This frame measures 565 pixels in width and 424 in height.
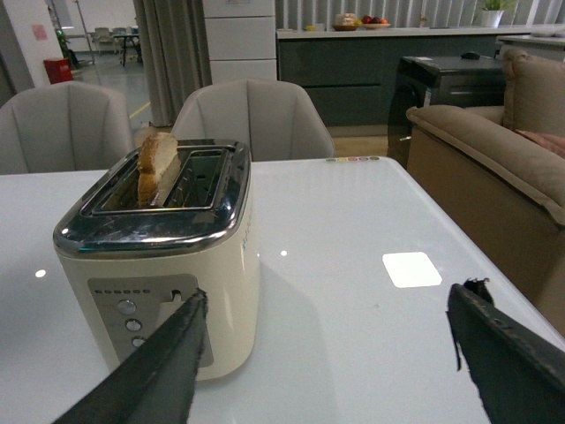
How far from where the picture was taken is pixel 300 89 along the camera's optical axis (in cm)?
106.1

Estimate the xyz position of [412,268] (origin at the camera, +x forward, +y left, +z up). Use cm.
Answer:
(52.6, -19.3, -7.8)

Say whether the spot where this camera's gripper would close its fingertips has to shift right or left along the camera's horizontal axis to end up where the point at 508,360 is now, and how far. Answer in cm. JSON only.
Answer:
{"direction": "right", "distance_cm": 4.1}

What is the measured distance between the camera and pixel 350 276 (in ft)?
1.688

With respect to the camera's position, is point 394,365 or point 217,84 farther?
point 217,84

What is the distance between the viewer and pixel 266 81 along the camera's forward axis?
107.5 cm

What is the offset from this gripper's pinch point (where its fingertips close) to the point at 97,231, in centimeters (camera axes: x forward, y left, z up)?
(16.7, 15.1, 1.0)

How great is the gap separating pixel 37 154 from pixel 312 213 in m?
0.903

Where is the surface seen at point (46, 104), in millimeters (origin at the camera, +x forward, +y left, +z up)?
(1022, 698, 327)

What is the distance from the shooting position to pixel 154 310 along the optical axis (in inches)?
10.98

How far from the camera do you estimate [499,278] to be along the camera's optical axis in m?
0.498

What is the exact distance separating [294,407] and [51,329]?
31.6 centimetres

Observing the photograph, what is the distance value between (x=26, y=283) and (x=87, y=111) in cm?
67.7

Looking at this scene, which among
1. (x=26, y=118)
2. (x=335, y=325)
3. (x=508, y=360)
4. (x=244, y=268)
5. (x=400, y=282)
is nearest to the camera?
(x=508, y=360)

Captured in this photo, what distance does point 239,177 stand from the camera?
352 millimetres

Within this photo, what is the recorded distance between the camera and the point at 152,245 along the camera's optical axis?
256 mm

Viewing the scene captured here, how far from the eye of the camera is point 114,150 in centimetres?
99.0

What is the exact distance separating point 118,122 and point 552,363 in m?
1.112

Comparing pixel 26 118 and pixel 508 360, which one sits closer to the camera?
pixel 508 360

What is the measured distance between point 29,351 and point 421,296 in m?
0.492

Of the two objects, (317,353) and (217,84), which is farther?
(217,84)

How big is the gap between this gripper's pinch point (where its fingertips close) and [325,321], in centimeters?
36.0

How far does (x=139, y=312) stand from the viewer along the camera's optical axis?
27.9cm

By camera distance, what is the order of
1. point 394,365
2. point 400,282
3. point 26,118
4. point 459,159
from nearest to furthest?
1. point 394,365
2. point 400,282
3. point 26,118
4. point 459,159

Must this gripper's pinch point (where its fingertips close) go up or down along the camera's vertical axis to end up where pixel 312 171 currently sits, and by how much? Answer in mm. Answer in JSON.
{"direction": "up", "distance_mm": 127}

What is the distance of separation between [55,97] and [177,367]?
1209 millimetres

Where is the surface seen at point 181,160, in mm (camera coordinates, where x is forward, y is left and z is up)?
(418, 122, 66)
